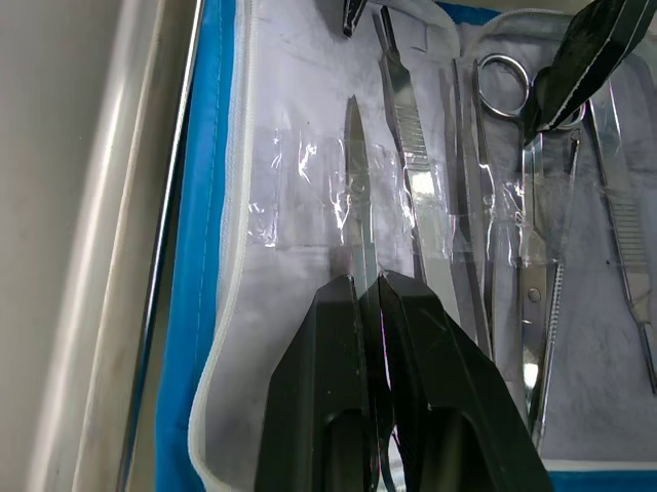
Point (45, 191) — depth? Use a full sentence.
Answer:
Point (45, 191) is at a depth of 125 mm.
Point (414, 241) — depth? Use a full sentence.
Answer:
Point (414, 241) is at a depth of 126 mm.
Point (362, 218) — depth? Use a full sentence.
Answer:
Point (362, 218) is at a depth of 123 mm.
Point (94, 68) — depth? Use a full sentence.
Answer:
Point (94, 68) is at a depth of 133 mm.
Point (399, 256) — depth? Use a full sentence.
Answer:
Point (399, 256) is at a depth of 123 mm.
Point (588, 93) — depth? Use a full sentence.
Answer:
Point (588, 93) is at a depth of 129 mm.
